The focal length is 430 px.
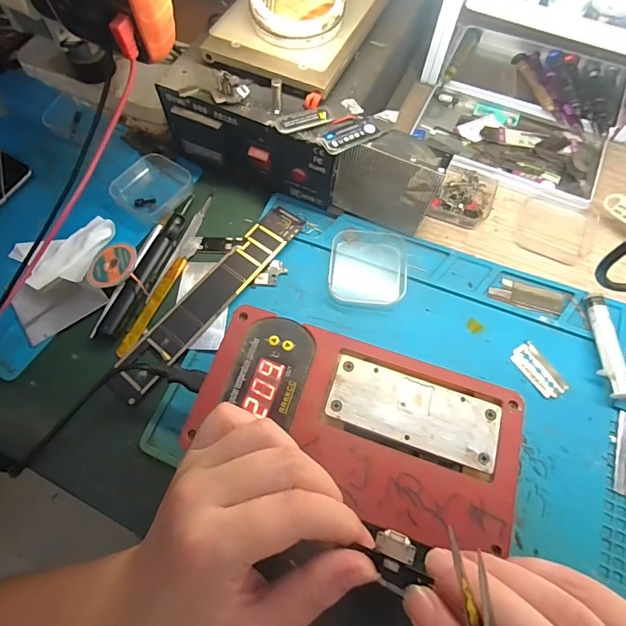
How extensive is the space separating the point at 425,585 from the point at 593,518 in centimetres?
17.8

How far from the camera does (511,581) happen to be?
0.182m

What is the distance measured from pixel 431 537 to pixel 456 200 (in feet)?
0.911

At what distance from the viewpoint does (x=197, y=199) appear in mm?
390

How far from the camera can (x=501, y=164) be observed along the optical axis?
0.424 meters

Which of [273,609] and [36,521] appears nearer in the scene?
[273,609]

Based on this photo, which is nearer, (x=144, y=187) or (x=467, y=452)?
(x=467, y=452)

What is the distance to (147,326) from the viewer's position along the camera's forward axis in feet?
1.124

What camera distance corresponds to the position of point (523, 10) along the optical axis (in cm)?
38.2

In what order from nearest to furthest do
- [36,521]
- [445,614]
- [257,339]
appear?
[445,614], [257,339], [36,521]

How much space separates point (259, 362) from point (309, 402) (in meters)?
0.042

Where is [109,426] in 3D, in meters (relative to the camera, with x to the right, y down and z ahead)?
(-0.152, 0.082, 0.310)

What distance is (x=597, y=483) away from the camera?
312 mm

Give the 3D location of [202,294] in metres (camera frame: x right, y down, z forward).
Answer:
(-0.095, -0.017, 0.352)

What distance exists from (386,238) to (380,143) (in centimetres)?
8.8

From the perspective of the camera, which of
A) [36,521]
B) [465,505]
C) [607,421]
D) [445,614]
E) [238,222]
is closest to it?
[445,614]

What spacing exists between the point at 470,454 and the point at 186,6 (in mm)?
579

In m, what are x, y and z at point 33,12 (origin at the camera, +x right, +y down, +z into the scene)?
(-0.227, -0.244, 0.315)

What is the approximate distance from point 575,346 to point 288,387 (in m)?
0.233

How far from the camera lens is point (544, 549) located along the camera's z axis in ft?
0.968

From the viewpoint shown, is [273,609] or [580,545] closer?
[273,609]

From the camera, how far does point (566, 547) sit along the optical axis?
29.5cm

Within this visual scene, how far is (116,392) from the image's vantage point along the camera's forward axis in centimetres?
30.9
